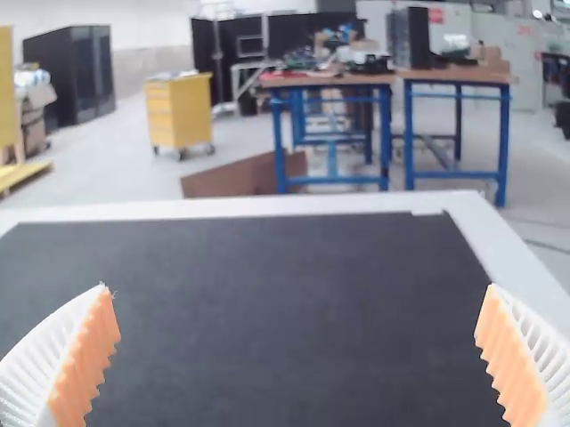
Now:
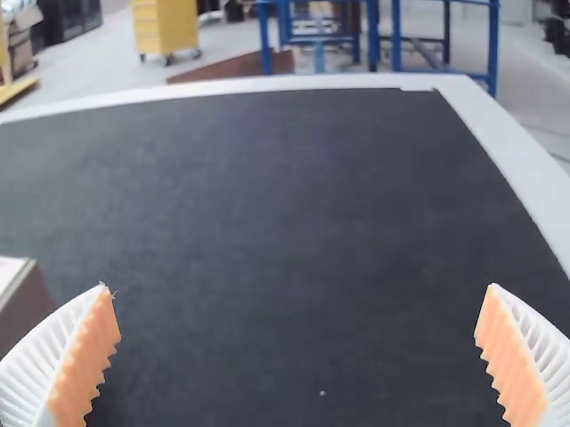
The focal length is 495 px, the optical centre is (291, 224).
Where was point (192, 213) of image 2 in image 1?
[209, 351]
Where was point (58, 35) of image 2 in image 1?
[71, 116]
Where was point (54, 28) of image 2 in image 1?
[68, 108]
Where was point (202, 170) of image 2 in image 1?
[218, 304]
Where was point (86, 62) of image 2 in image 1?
[100, 149]
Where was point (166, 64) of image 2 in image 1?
[179, 159]
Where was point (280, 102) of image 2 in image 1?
[293, 229]
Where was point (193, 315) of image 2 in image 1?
out of view
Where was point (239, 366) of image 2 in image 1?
out of view
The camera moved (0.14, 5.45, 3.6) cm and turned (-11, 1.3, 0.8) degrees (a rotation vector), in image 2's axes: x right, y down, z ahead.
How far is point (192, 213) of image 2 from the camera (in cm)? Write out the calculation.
Match in image 1: (209, 351)
Lens distortion: too large to triangulate
Estimated depth ≈ 54.4 cm
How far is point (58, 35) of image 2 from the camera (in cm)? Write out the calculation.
Match in image 1: (71, 116)
Lens distortion: too large to triangulate
Estimated depth ≈ 631.0 cm
